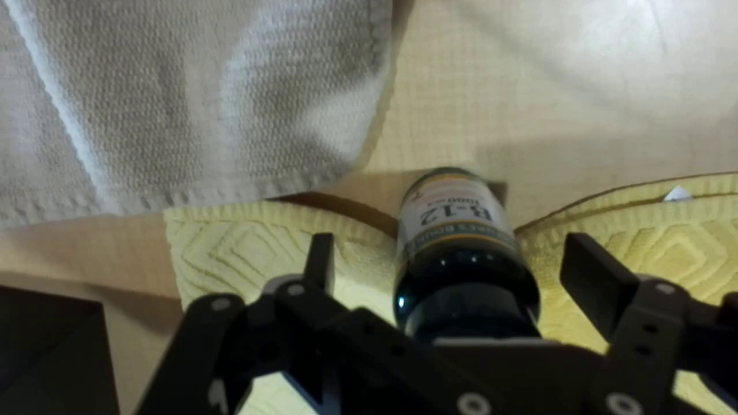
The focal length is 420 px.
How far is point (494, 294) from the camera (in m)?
0.134
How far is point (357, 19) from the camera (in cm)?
17.5
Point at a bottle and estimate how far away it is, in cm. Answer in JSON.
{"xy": [467, 295], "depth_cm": 13.4}
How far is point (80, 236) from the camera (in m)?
0.244
